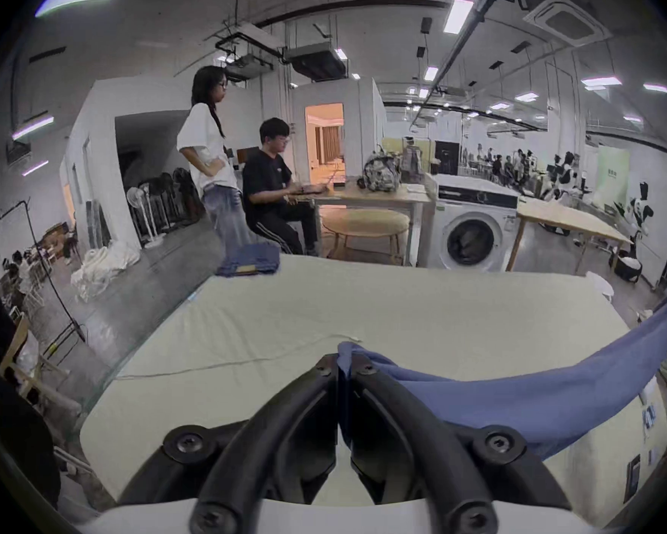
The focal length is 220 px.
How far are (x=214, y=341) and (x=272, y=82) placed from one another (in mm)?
6481

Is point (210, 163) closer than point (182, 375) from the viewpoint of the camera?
No

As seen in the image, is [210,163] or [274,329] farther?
[210,163]

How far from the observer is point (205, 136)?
35.04 inches

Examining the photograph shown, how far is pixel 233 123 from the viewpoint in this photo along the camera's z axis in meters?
4.265

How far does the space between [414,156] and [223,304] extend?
217.38 inches

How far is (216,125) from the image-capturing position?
0.957 metres

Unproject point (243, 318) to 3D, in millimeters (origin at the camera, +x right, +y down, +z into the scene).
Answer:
(-292, 168, 653)

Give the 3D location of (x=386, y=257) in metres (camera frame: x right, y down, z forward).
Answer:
(0.521, -0.088, 2.078)

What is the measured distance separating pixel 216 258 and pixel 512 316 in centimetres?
296.0

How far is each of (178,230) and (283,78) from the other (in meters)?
4.843

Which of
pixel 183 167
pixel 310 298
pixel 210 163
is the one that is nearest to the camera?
pixel 310 298

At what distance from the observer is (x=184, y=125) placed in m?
0.806

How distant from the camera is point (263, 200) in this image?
4.650 ft

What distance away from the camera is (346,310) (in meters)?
0.689

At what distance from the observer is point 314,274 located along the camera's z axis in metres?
0.873

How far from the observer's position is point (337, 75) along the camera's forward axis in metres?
4.285

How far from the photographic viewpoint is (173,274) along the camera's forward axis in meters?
2.265

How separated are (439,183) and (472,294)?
796 mm

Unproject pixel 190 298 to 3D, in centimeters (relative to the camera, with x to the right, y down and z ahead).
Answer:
(-56.6, 12.8, 73.4)

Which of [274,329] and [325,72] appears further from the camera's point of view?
[325,72]

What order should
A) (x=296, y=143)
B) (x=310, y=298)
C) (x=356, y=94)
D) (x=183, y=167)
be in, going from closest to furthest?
(x=310, y=298) < (x=183, y=167) < (x=356, y=94) < (x=296, y=143)

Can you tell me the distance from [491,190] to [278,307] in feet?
4.587
